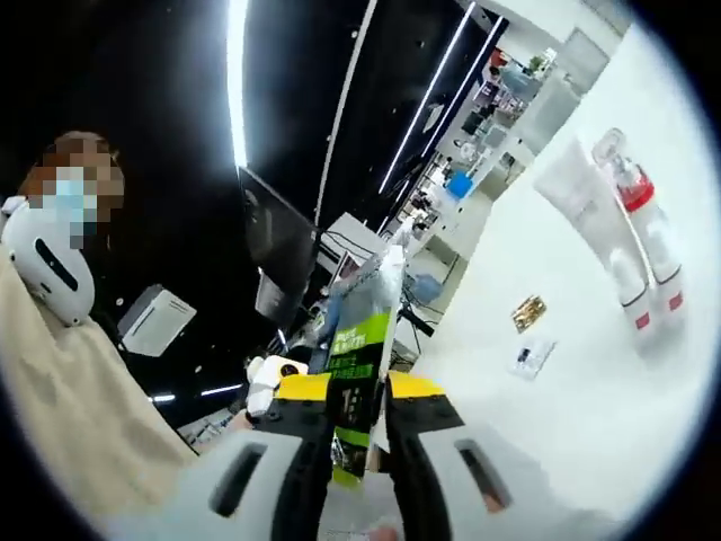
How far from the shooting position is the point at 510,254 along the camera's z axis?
20.96 inches

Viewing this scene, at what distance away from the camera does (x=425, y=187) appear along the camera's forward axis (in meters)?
5.241

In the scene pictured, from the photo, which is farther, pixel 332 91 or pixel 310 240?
pixel 332 91

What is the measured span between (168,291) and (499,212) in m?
2.838

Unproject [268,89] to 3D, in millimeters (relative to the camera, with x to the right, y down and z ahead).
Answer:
(-827, -1657, 1596)

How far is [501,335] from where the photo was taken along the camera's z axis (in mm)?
356

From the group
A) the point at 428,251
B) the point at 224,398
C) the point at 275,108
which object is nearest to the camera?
the point at 275,108

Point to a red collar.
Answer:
(639,193)

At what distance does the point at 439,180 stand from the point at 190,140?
16.770 feet

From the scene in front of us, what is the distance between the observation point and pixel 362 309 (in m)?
0.133

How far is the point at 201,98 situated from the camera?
1.155 m

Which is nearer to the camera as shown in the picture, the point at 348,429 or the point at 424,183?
the point at 348,429

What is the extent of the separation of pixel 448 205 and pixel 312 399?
308.7 cm

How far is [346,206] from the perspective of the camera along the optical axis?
5.104 m

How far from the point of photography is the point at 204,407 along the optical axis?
3943 mm

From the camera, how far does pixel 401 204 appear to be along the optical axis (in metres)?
5.380

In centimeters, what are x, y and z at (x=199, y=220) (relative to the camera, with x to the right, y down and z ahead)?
(-167.1, -52.1, 205.6)

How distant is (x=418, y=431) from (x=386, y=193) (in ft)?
18.865
